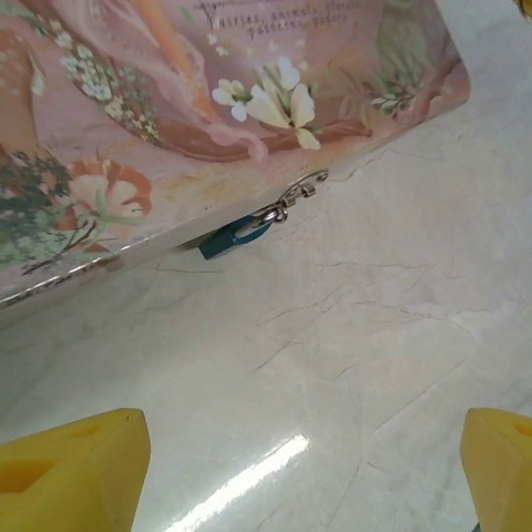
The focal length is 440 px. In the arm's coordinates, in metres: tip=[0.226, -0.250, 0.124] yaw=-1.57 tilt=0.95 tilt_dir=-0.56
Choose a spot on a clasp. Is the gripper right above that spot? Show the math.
Clasp: at (299, 191)
Going straight down, the gripper lands at: (147, 419)
Gap right in the image ≈ 0.020 m
Gap up in the image ≈ 0.075 m
Image right, in the arm's axes = (cos(yaw), sin(yaw)) = (cos(-1.57), sin(-1.57)) = (0.001, -1.000)
Image up, in the arm's axes = (-sin(yaw), cos(yaw)) = (1.000, 0.001)
Move = gap right × image right + gap up × image up = 0.020 × (0.001, -1.000) + 0.075 × (1.000, 0.001) = (0.075, -0.020) m
Goal = tip + move = (0.226, -0.250) + (0.075, -0.020) = (0.301, -0.270) m
Distance to move = √(0.075² + (-0.020)²) = 0.078 m
Lined up (within 0.02 m)? 0.078 ≥ 0.02, so no
